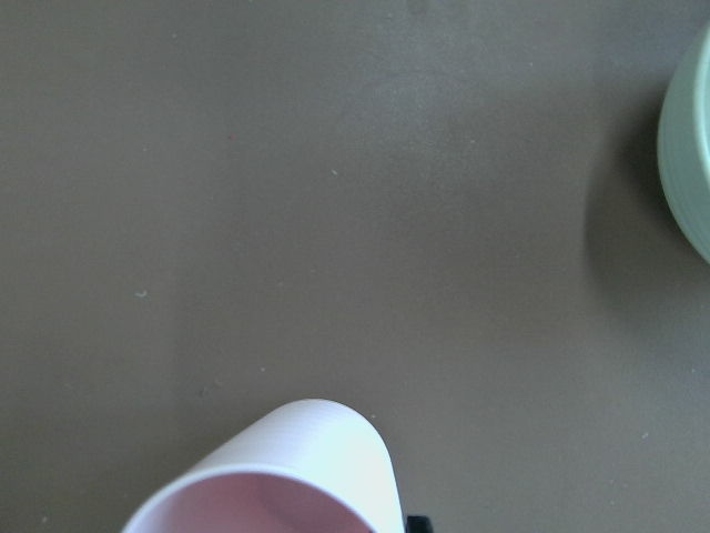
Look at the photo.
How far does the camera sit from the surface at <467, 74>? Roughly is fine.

Roughly 22 cm from the viewpoint.

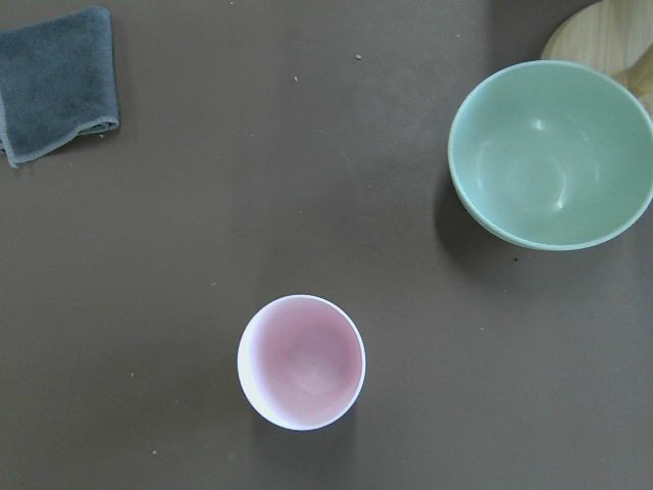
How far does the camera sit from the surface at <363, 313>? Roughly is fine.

Roughly 36 cm from the viewpoint.

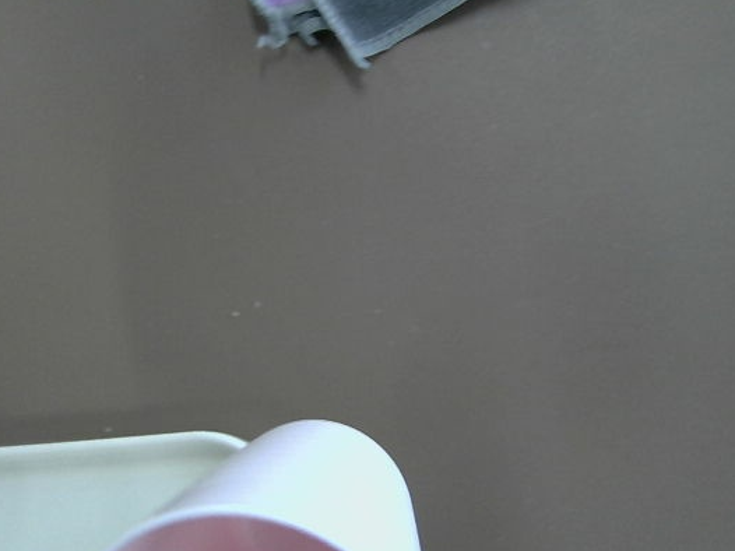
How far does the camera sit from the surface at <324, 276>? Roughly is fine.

Roughly 25 cm from the viewpoint.

